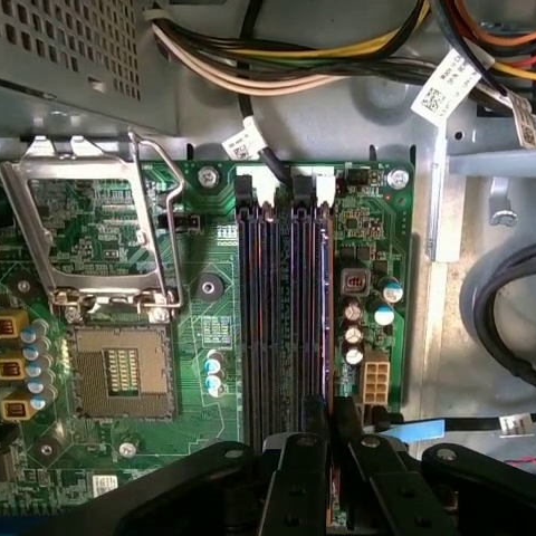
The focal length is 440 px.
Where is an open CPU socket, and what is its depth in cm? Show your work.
Position in the image: (121, 370)
Edges: (73, 374), (172, 371)
Apparent size = √((172 - 73)² + (374 - 371)²) = 99 px
Real size ≈ 4.1 cm
Distance from the camera = focal length · real size / apparent size = 440 · 4.1 / 99 = 18.2 cm
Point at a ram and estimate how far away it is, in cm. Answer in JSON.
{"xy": [328, 314], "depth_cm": 16.7}
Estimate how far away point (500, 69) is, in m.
0.133
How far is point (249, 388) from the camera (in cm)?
18.2
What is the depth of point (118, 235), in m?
0.172
